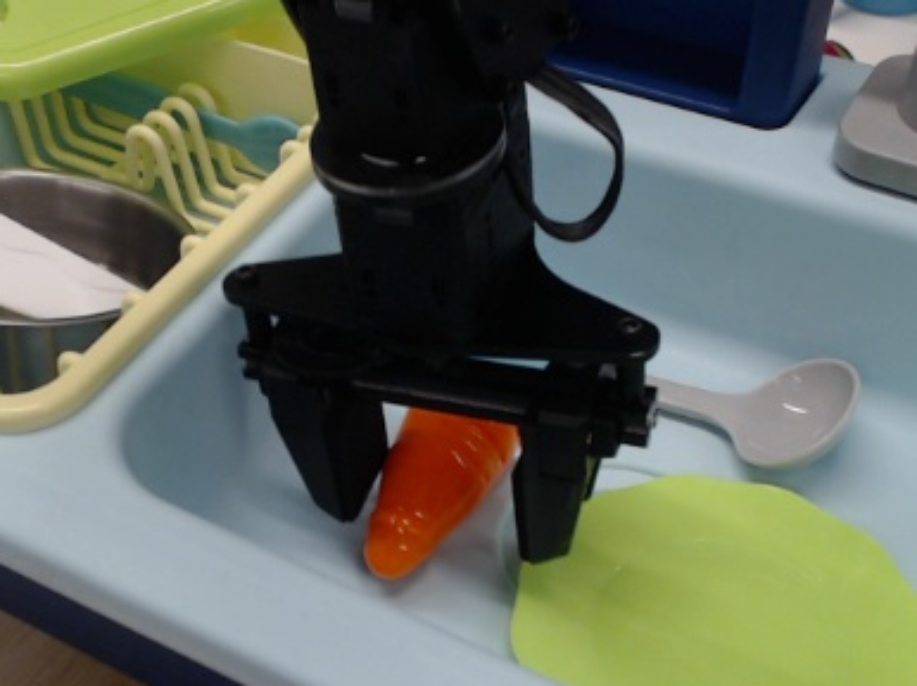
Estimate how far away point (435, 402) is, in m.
0.34
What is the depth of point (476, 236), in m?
0.30
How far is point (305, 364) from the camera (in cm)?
33.7
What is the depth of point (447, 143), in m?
0.28
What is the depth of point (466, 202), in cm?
28.9
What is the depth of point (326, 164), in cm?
28.6
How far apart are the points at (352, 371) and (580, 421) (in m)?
0.06
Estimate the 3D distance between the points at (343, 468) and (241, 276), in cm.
5.5
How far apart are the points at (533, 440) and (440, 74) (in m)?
0.09
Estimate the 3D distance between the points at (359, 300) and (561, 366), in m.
0.05
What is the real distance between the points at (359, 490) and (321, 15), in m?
0.14
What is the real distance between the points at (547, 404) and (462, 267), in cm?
3.9
